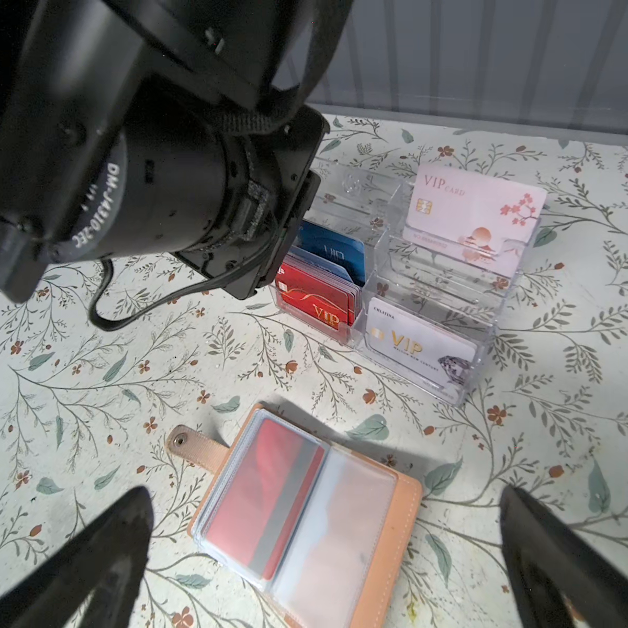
Prompt: In a frame centered on the white VIP card at pixel (424, 347) with image x pointing right, is the x coordinate of the blue credit card at pixel (320, 240) positive or negative?
Response: Negative

Prompt: To swap the pink VIP card at pixel (477, 210) and the red credit card at pixel (312, 291), which way should someone at the camera slide the pink VIP card at pixel (477, 210), left or right?
Response: Left

Prompt: If the next step is backing off from the pink VIP card at pixel (477, 210), which way, left or right in the camera image, should the gripper head?
Response: Left

